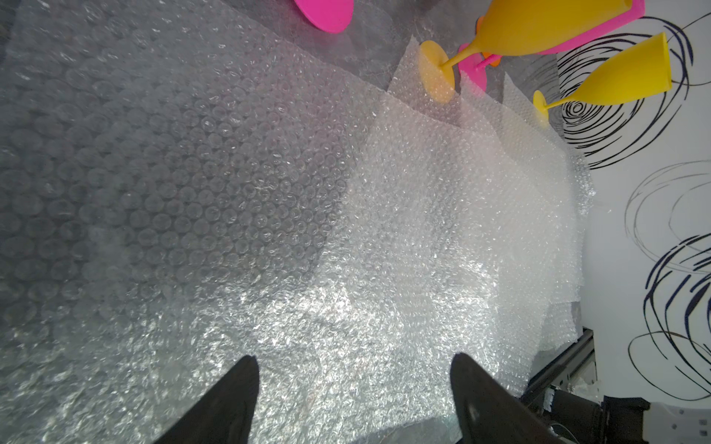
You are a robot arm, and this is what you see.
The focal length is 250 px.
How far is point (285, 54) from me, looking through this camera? 19.9 cm.
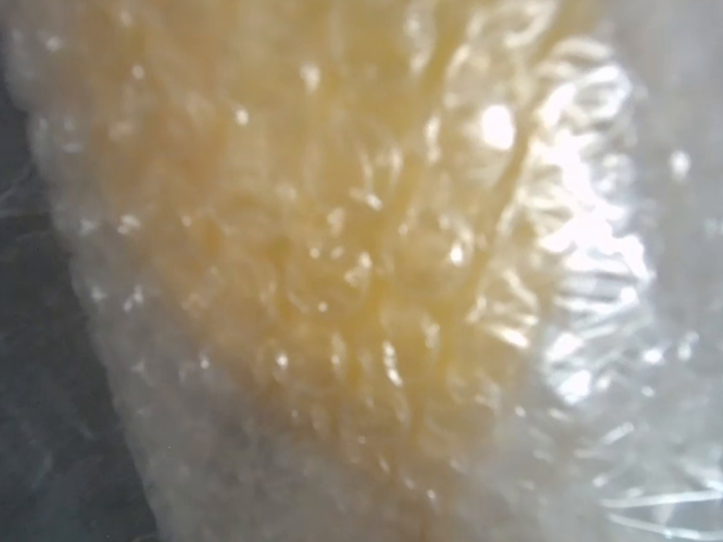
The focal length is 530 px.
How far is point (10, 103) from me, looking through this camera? 9.7 cm.
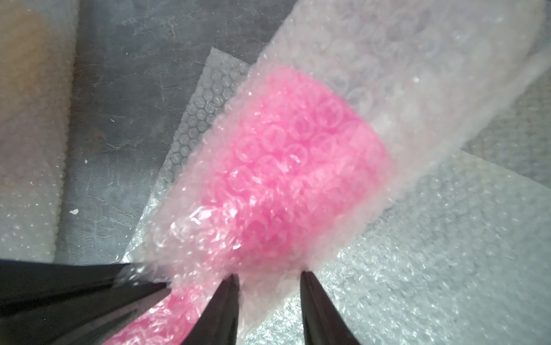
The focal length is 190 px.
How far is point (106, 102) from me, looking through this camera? 21.5 cm.
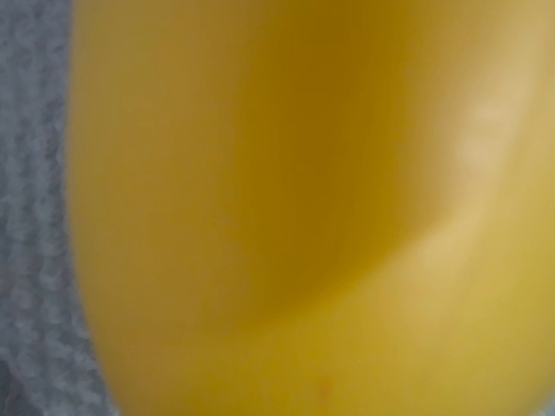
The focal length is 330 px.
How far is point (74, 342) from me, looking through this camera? 11.2 cm.
